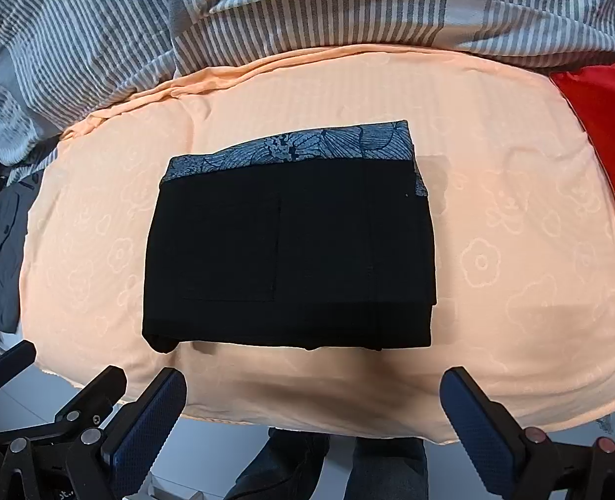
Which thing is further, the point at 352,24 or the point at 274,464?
the point at 274,464

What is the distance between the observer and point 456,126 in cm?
32.4

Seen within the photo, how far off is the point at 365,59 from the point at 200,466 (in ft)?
3.917

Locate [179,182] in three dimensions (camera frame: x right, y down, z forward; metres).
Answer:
(-0.136, -0.074, 0.300)

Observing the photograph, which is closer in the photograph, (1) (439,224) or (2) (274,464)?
(1) (439,224)

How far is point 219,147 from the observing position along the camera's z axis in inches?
15.85

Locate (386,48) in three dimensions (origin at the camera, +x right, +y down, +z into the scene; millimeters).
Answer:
(112, -301, 368)

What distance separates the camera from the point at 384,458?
42.9 cm

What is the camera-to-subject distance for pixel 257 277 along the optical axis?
0.841 feet

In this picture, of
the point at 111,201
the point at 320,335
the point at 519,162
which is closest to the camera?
the point at 320,335

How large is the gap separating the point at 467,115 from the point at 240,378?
0.428 metres

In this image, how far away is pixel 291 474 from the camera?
0.435 m

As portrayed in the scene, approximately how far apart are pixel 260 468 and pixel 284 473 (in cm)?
4.7

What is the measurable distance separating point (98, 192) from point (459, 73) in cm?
59.3

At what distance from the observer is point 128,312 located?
0.372 m

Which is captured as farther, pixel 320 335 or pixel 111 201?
pixel 111 201

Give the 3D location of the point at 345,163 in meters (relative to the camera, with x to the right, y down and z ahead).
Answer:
(0.033, -0.077, 0.263)

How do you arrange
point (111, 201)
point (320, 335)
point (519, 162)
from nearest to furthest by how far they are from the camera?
point (320, 335) → point (519, 162) → point (111, 201)

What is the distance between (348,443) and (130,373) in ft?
2.090

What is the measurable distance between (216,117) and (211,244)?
9.97 inches

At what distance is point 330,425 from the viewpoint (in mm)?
310

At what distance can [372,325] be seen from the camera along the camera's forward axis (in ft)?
0.752

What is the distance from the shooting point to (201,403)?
0.357 meters
